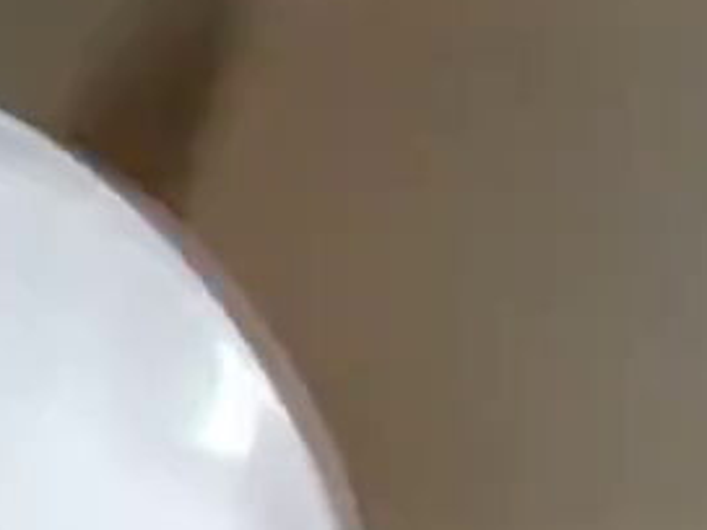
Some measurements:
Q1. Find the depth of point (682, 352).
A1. 10.5 in

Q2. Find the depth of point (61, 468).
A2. 7.1 in

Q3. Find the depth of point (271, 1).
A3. 9.4 in

